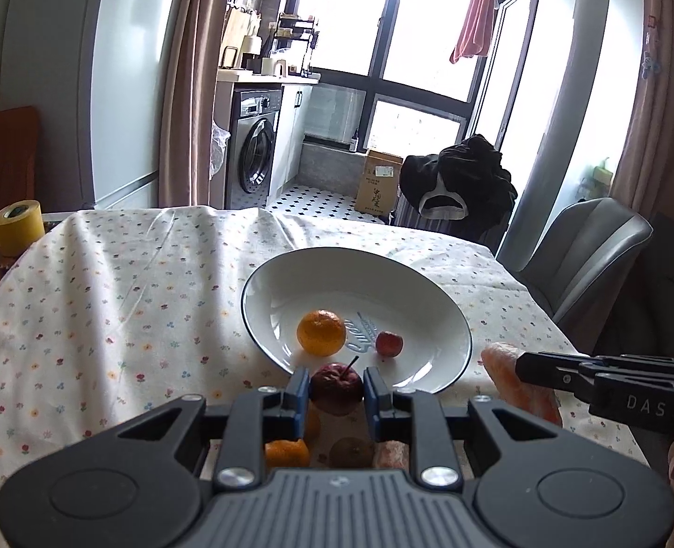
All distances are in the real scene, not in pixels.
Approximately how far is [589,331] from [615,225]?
1.312ft

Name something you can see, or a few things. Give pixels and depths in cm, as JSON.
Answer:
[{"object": "dark red apple", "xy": [336, 386], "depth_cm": 13.1}, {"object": "white plate", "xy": [436, 307], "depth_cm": 34.6}, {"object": "small red fruit", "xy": [389, 343], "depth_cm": 29.5}]

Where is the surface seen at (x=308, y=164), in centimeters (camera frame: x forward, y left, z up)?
(280.8, 23.3, 91.6)

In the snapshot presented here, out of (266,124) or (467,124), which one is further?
(467,124)

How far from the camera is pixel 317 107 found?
2679 mm

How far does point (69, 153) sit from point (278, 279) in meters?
0.841

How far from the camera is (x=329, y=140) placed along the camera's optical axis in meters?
2.792

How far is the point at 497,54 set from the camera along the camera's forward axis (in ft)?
6.364

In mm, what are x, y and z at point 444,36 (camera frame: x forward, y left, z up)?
(2139, -824, 1851)

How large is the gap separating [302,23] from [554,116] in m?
2.148

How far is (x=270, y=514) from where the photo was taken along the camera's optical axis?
0.154ft

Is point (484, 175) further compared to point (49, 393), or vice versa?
point (484, 175)

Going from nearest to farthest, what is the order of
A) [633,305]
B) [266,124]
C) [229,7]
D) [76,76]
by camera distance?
1. [76,76]
2. [633,305]
3. [229,7]
4. [266,124]

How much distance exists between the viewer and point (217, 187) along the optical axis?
60.96 inches

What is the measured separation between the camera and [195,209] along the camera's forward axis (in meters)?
0.489

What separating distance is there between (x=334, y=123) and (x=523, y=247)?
202.4cm

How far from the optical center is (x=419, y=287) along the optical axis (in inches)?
14.41

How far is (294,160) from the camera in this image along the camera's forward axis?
2651mm
